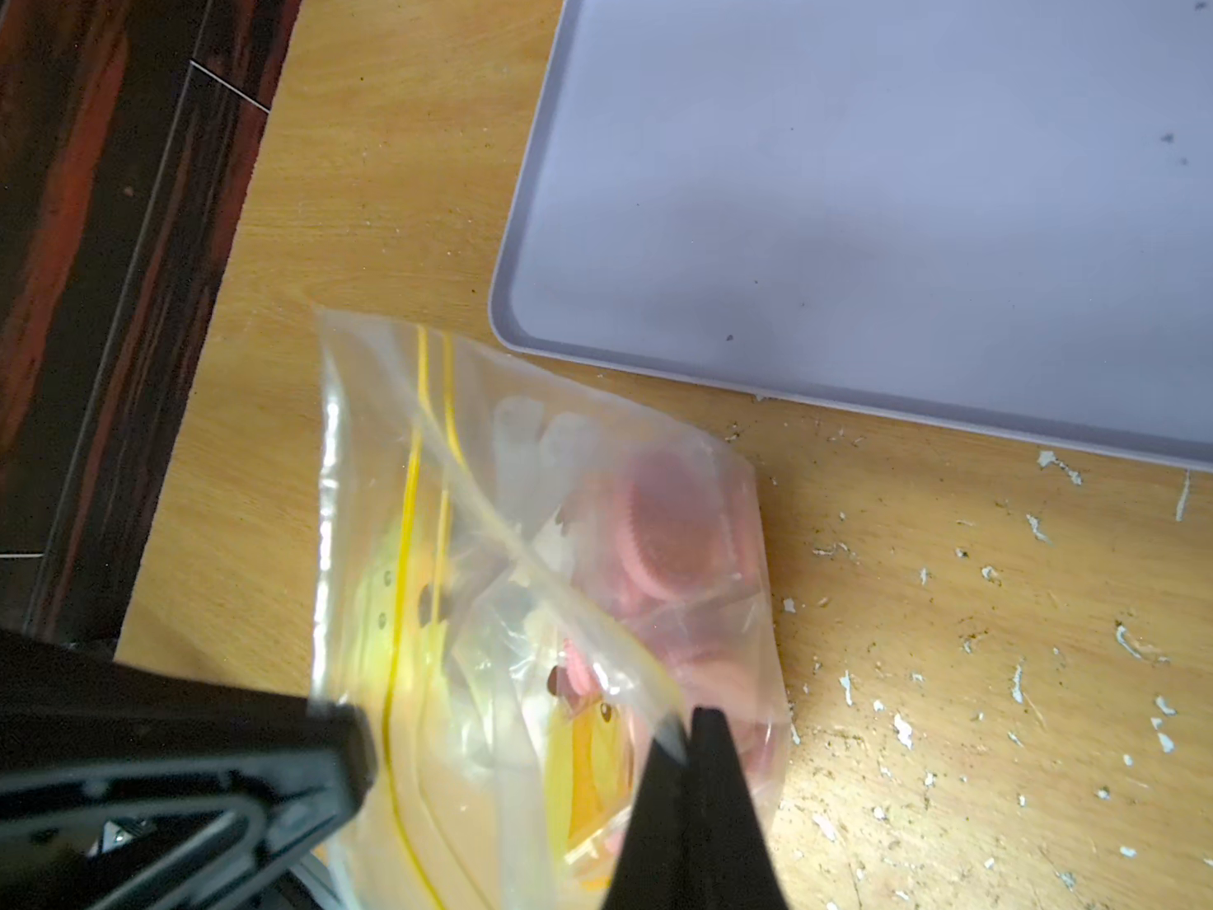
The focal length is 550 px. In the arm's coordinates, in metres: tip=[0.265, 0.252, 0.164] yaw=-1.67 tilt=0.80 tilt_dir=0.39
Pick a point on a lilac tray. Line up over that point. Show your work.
Lilac tray: at (1014, 188)
Where the gripper would land: (840, 641)
Gap right in the image ≈ 0.081 m
Gap up in the image ≈ 0.171 m
Image right, in the arm's axes = (cos(yaw), sin(yaw)) = (cos(-1.67), sin(-1.67)) = (-0.099, -0.995)
Image up, in the arm's axes = (-sin(yaw), cos(yaw)) = (0.995, -0.099)
Move = gap right * image right + gap up * image up = 0.081 * (-0.099, -0.995) + 0.171 * (0.995, -0.099) = (0.162, -0.098) m
Goal = tip + move = (0.265, 0.252) + (0.162, -0.098) = (0.427, 0.154) m
Length of the move = sqrt(0.162^2 + (-0.098)^2) = 0.189 m
Lined up before the move (within 0.02 m)? 0.189 >= 0.02, so no
